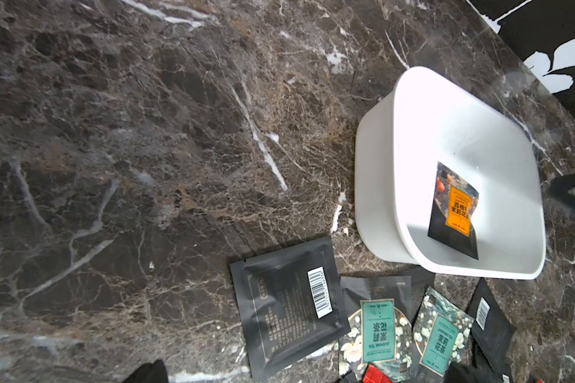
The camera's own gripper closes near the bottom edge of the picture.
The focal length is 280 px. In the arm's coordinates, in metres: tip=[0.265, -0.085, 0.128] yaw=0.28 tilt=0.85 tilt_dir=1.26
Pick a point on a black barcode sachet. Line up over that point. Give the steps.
Black barcode sachet: at (288, 309)
Going straight down, the gripper lands at: (223, 331)
Error right in the picture ≈ 0.046 m
Error up in the picture ≈ 0.011 m
Picture right, in the arm's axes = (cos(yaw), sin(yaw)) = (cos(0.28), sin(0.28)) = (0.961, 0.276)
Picture up, in the arm's axes = (-sin(yaw), cos(yaw)) = (-0.276, 0.961)
Move = error right × picture right + error up × picture up = 0.046 × (0.961, 0.276) + 0.011 × (-0.276, 0.961) = (0.041, 0.023) m
Goal = tip + move = (0.265, -0.085) + (0.041, 0.023) = (0.306, -0.062) m
Length of the move = √(0.041² + 0.023²) = 0.047 m
Lined up already (within 0.02 m)? 0.047 ≥ 0.02, so no
